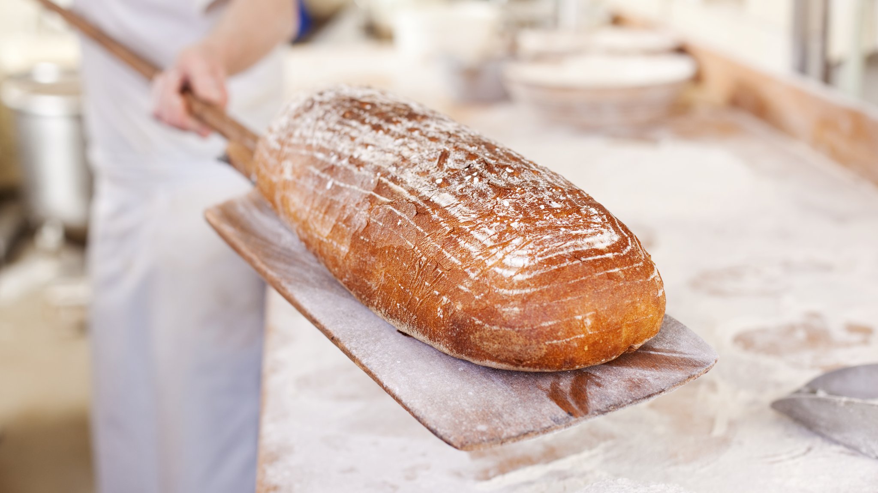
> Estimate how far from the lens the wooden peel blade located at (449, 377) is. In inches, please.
about 31 in
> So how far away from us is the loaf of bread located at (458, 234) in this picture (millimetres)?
about 804 mm
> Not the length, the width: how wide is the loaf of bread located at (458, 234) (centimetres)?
about 16 cm
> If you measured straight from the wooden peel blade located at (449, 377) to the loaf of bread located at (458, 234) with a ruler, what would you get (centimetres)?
about 11 cm
